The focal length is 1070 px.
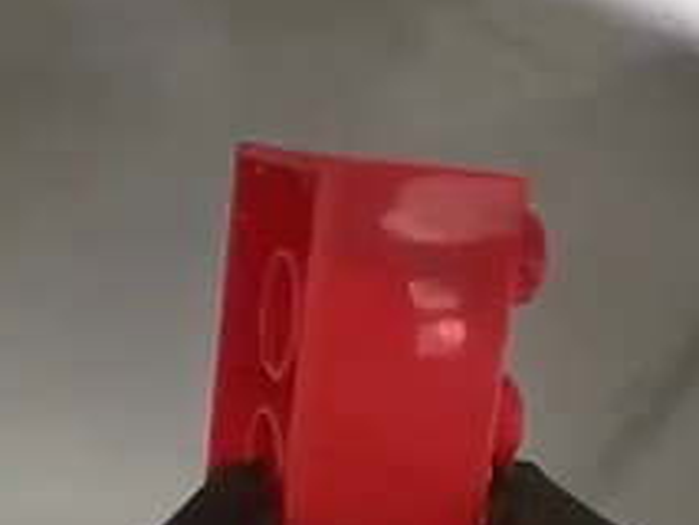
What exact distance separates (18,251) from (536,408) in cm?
9.1

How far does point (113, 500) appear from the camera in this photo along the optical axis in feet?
0.626

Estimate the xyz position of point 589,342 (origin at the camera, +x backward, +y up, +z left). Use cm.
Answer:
(-18.0, -1.3, -3.9)

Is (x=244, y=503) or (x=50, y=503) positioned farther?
(x=50, y=503)

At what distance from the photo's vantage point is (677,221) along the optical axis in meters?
0.169

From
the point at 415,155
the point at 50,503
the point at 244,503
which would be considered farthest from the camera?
the point at 50,503

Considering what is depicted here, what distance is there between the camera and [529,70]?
156 millimetres

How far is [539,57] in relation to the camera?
0.509 feet

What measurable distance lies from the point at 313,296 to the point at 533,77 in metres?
0.079

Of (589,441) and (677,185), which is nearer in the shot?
(677,185)

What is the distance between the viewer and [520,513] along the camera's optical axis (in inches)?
3.58

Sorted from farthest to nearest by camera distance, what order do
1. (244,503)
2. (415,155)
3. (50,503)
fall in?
1. (50,503)
2. (415,155)
3. (244,503)

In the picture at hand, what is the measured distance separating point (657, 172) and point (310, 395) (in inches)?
3.64

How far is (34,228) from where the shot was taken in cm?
16.1

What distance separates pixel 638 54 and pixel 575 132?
14 millimetres

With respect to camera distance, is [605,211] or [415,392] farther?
[605,211]

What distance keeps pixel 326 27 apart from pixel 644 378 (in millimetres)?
82

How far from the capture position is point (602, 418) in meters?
0.188

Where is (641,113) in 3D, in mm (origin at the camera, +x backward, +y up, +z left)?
(-160, 21, -42)

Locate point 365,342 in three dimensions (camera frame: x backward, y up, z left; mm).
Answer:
(-92, -7, -1)

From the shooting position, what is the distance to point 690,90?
15.8cm

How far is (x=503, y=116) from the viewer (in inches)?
6.28
